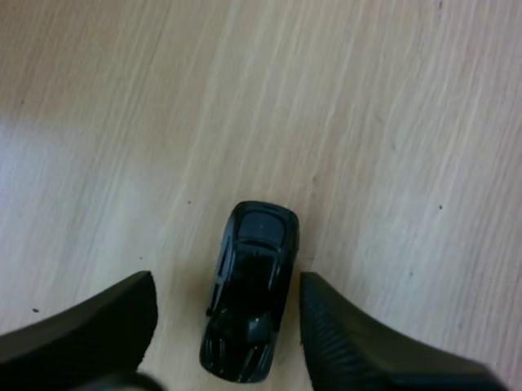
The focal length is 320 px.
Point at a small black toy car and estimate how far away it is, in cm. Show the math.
Location: (251, 288)
Endpoints: (214, 284), (286, 300)
Span in pixels = √((286 - 214)² + (300 - 284)²) = 74 px
Physical span ≈ 2.7 cm
Depth = focal length · physical span / span in pixels = 320 · 2.7 / 74 = 11.7 cm
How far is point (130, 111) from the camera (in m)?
0.140
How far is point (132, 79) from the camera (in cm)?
14.1
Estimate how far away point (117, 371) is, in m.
0.093
